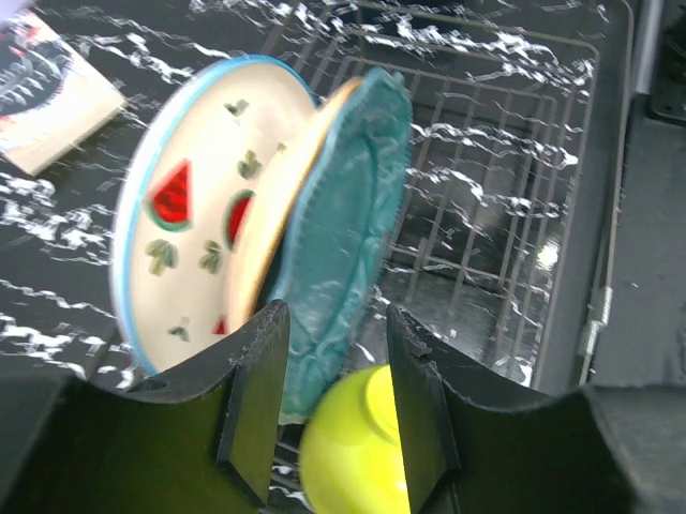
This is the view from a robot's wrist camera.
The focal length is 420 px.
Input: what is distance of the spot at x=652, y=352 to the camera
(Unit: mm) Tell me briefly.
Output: It's about 317 millimeters away.
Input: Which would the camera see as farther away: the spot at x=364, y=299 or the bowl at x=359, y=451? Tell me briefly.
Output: The spot at x=364, y=299 is deeper.
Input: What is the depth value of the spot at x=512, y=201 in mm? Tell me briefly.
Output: Roughly 377 millimeters.
